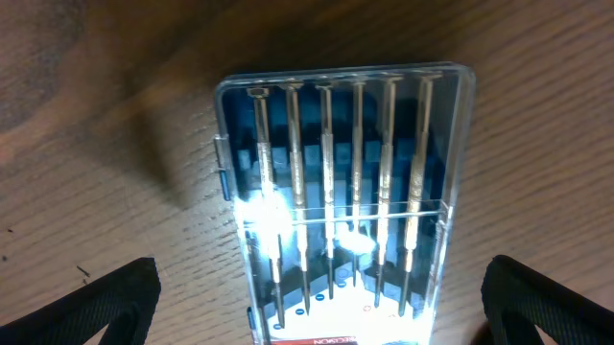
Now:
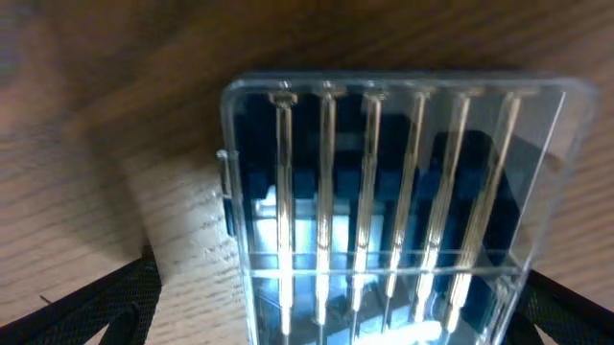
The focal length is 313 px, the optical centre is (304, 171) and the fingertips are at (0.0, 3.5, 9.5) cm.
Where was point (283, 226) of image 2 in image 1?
[266, 190]
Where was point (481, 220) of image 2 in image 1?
[418, 177]
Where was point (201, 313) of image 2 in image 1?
[208, 274]
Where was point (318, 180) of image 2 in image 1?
[290, 153]
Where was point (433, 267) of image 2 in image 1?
[386, 215]
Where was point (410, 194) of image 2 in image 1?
[361, 159]
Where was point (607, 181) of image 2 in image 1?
[514, 143]
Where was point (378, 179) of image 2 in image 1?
[335, 150]
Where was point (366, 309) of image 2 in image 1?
[338, 257]
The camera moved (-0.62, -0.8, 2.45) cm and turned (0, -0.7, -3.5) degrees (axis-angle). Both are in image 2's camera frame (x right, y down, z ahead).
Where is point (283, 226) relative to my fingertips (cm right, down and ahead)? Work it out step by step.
Same point in image 1: (266, 190)
Lens distortion: small
With the camera's turn undone = (266, 190) rotated by (0, 0.7, 3.5) degrees = (269, 188)
Parallax in y = 188 − 226 = -38 px
Pixels from centre = 188 − 171 = 17 px
Depth = (focal length × move down − pixels from centre × move ahead) ÷ parallax = (313 × (-0.8) − 17 × 2.45) ÷ (-38) = (-250.4 − 41.65) ÷ (-38) = -292.05 ÷ (-38) = 7.7 cm
Right of the camera = (x − centre x) × depth ÷ focal length = (283 − 304) × 7.7 ÷ 313 = -0.5 cm
Down from the camera = (y − centre y) × depth ÷ focal length = (226 − 171) × 7.7 ÷ 313 = 1.4 cm
Offset = (right, down, depth) − fingertips = (-0.5, 1.4, 7.7) − (0.0, 3.5, 9.5) = (-0.5, -2.1, -1.8) cm
Between the fingers? no
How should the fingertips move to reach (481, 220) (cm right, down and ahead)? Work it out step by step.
Same point in image 1: (418, 177)
Lens distortion: small
With the camera's turn undone = (418, 177) rotated by (0, 0.7, 3.5) degrees = (422, 184)
Parallax in x = 422 − 481 = -59 px
Pixels from centre = 422 − 304 = 118 px
Depth = (focal length × move right − pixels from centre × move ahead) ÷ parallax = (313 × (-0.62) − 118 × 2.45) ÷ (-59) = (-194.06 − 289.1) ÷ (-59) = -483.16 ÷ (-59) = 8.2 cm
Right of the camera = (x − centre x) × depth ÷ focal length = (481 − 304) × 8.2 ÷ 313 = 4.6 cm
Down from the camera = (y − centre y) × depth ÷ focal length = (220 − 171) × 8.2 ÷ 313 = 1.3 cm
Offset = (right, down, depth) − fingertips = (4.6, 1.3, 8.2) − (0.0, 3.5, 9.5) = (4.6, -2.2, -1.3) cm
Between the fingers? no
